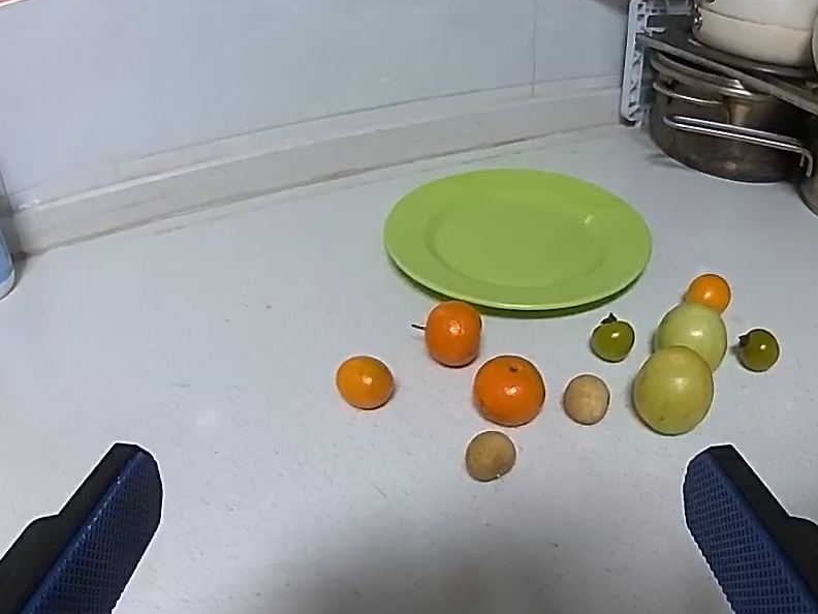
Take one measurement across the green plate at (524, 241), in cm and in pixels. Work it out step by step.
True size ≈ 22.3 cm
Edges: (384, 240), (651, 240)
Apparent size = 651 − 384 = 267 px
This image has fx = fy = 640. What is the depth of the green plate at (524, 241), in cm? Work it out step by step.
Distance from the camera = focal length × true size ÷ apparent size = 640 × 22.3 ÷ 267 = 53.5 cm
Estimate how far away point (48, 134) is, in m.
0.531
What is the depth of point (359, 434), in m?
0.372
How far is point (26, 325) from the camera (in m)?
0.463
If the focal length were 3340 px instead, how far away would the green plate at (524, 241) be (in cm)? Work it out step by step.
Distance from the camera = focal length × true size ÷ apparent size = 3340 × 22.3 ÷ 267 = 279.0 cm
